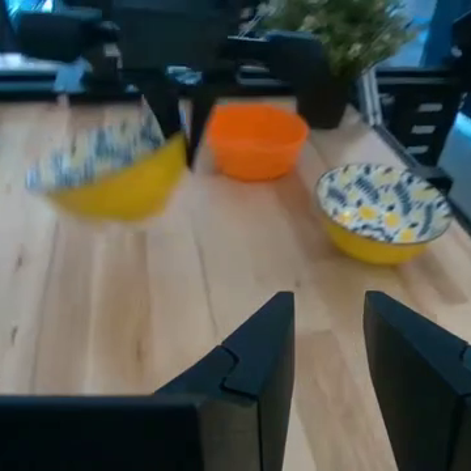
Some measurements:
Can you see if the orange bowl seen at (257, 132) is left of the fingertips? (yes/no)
Yes
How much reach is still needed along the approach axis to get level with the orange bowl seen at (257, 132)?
In the gripper's forward direction, the gap from the tips to the orange bowl seen at (257, 132) measures 44.6 centimetres.
